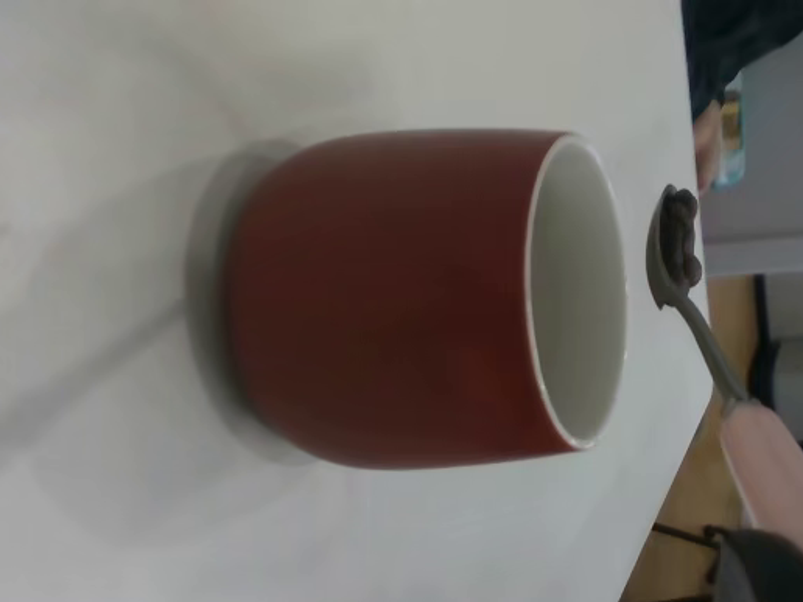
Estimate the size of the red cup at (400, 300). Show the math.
True span ~ 11.3 cm
Edges: (225, 308), (624, 290)
Apparent span = sqrt((624 - 225)**2 + (308 - 290)**2) = 399 px
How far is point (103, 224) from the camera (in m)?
0.221
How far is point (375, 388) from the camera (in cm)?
22.9
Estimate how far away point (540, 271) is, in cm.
28.7
